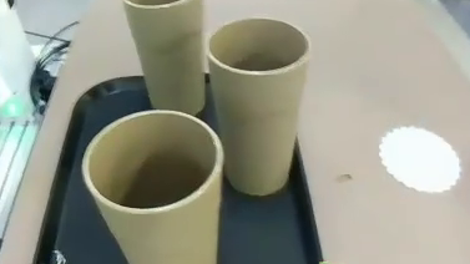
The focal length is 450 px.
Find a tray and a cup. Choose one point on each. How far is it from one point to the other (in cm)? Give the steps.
Tray: at (269, 252), depth ~ 40.1 cm
Cup: at (258, 56), depth ~ 40.6 cm
Difference across the image ~ 17.9 cm
Depth difference = 40.6 - 40.1 = 0.5 cm
Total distance = sqrt(difference across the image**2 + depth difference**2) = sqrt(17.9**2 + 0.5**2) = 17.9 cm
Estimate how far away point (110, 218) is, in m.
0.267
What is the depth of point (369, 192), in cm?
43.7
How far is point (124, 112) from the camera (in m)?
0.557
